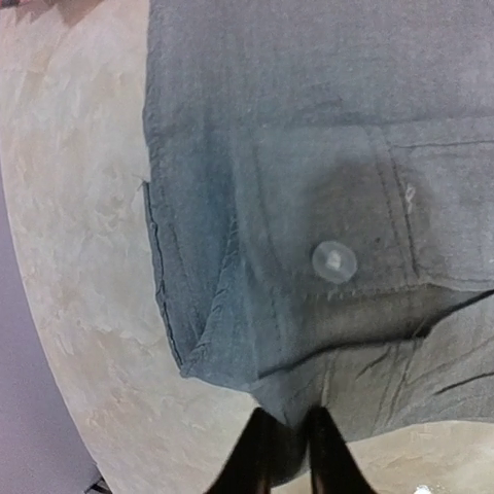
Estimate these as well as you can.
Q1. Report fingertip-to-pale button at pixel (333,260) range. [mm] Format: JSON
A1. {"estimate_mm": 69}

